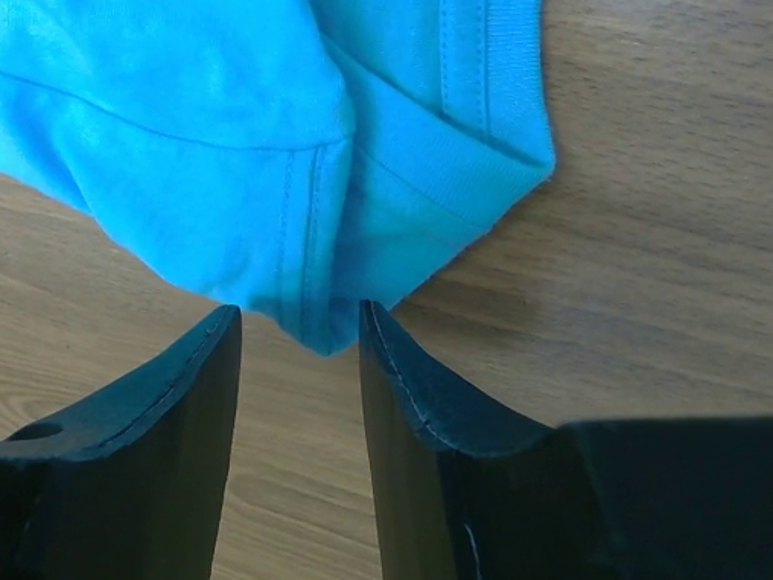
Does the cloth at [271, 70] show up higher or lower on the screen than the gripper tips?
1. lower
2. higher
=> 2
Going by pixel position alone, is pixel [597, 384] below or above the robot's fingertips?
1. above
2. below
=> 2
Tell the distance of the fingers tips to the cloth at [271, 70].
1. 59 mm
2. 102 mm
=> 1
